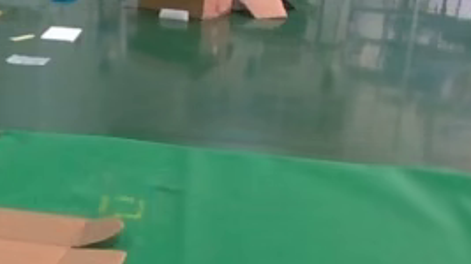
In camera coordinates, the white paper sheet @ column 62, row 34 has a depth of 148.6 inches.
